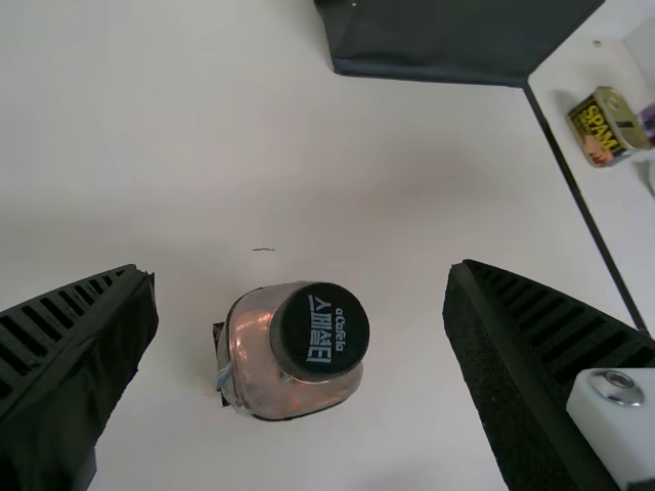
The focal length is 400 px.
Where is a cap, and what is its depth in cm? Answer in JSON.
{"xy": [319, 335], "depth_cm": 15.0}
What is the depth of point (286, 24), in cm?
44.7
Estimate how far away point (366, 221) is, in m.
0.384
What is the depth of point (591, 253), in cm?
46.9
